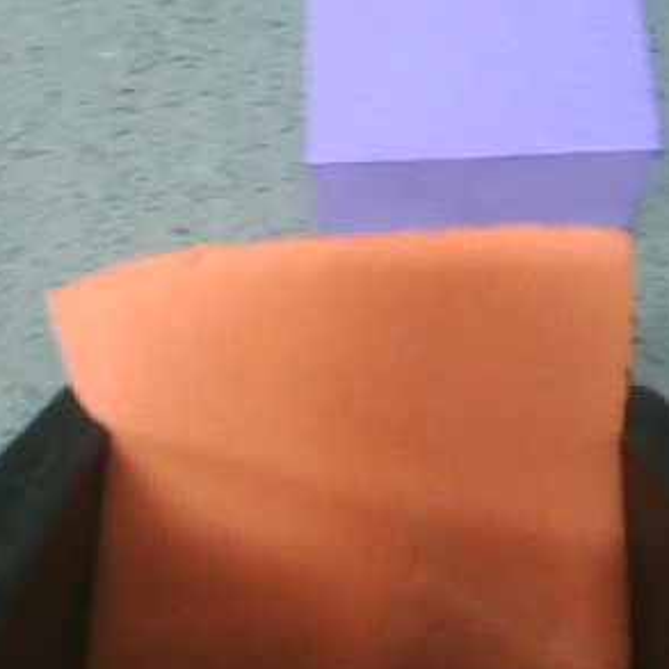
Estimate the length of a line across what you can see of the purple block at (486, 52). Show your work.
Real size: about 6.0 cm
Endpoints: (309, 57), (646, 49)
Size in the image = sqrt((646 - 309)^2 + (57 - 49)^2) = 337 px
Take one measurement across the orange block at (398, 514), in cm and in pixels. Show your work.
Real size: about 4.8 cm
Endpoints: (105, 517), (621, 513)
Size in the image = sqrt((621 - 105)^2 + (517 - 513)^2) = 516 px
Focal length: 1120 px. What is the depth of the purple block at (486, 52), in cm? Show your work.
Distance = focal length * real size / size in the image = 1120 * 6.0 / 337 = 19.9 cm
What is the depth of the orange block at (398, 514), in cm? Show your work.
Distance = focal length * real size / size in the image = 1120 * 4.8 / 516 = 10.4 cm
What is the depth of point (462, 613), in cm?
10.2
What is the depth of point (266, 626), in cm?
10.2
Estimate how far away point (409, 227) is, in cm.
21.5
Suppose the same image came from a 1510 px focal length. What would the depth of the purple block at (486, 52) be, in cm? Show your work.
Distance = focal length * real size / size in the image = 1510 * 6.0 / 337 = 26.9 cm
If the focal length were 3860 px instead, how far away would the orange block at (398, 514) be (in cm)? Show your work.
Distance = focal length * real size / size in the image = 3860 * 4.8 / 516 = 35.9 cm
